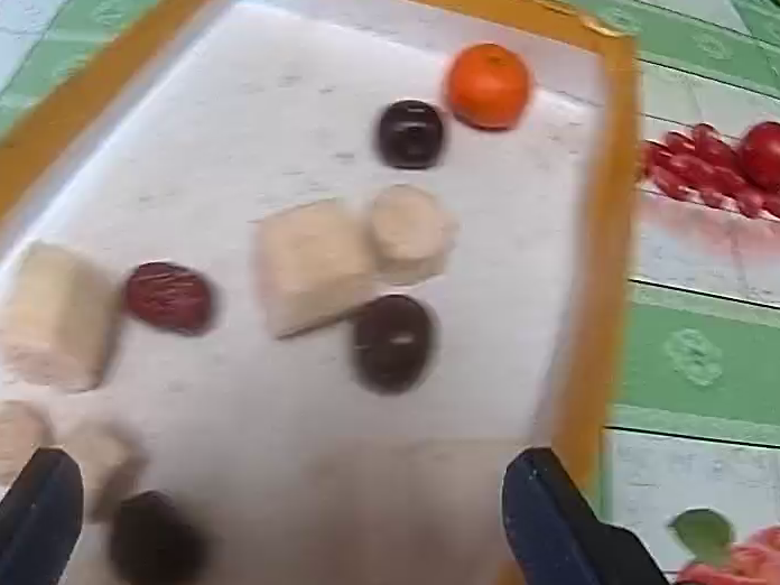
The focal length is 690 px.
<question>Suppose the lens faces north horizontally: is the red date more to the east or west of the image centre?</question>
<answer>west</answer>
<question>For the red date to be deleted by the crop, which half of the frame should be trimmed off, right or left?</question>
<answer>left</answer>
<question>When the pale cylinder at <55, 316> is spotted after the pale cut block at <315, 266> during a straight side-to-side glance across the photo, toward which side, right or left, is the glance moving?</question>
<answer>left</answer>
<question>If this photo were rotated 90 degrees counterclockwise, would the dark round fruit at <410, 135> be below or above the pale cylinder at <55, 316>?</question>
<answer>above</answer>
